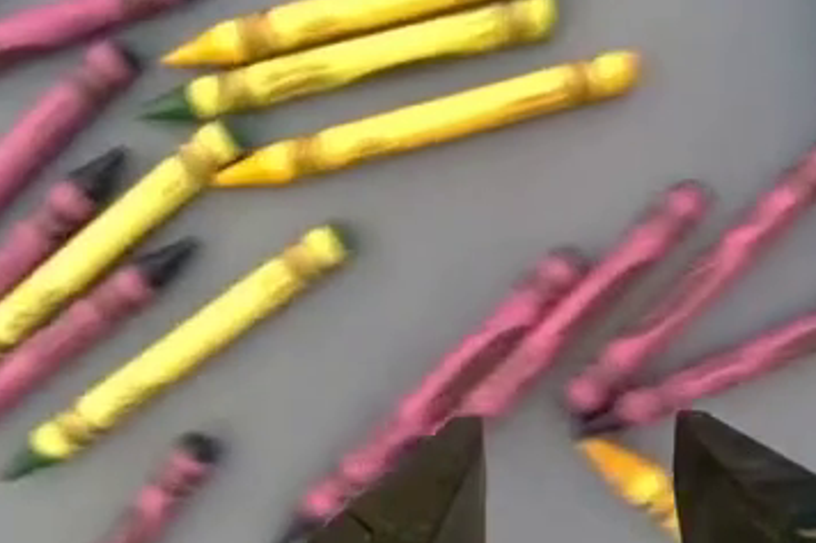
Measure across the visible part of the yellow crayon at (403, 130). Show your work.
Actual span ≈ 9.4 cm
Edges: (214, 182), (638, 66)
Span in pixels = √((638 - 214)² + (182 - 66)²) = 440 px
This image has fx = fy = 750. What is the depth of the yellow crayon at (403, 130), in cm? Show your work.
Distance = focal length × actual span / span in pixels = 750 × 9.4 / 440 = 16.0 cm
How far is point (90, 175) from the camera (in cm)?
15.9
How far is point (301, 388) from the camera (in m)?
0.17
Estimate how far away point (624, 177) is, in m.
0.17
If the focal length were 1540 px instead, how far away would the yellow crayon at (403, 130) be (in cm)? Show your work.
Distance = focal length × actual span / span in pixels = 1540 × 9.4 / 440 = 32.9 cm
